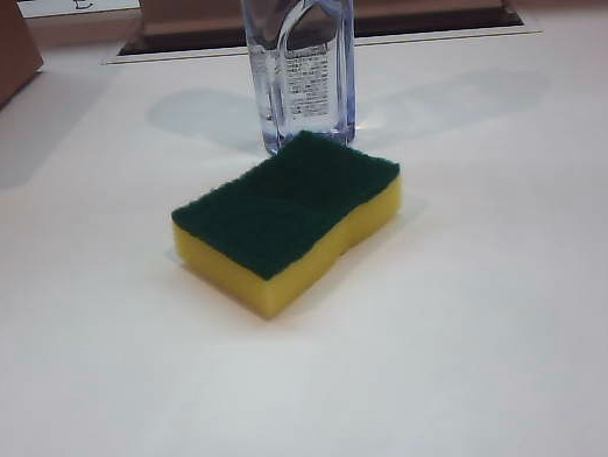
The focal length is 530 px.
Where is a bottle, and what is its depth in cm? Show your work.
Location: (299, 70)
Opposite edges: (252, 77), (354, 73)
Apparent size = √((354 - 252)² + (77 - 73)²) = 102 px
True size ≈ 6.2 cm
Depth = focal length × true size / apparent size = 530 × 6.2 / 102 = 32.2 cm
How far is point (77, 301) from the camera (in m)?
0.27
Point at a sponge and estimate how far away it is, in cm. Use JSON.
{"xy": [288, 218], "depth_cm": 25.7}
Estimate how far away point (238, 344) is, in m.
0.24
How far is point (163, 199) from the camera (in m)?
0.33
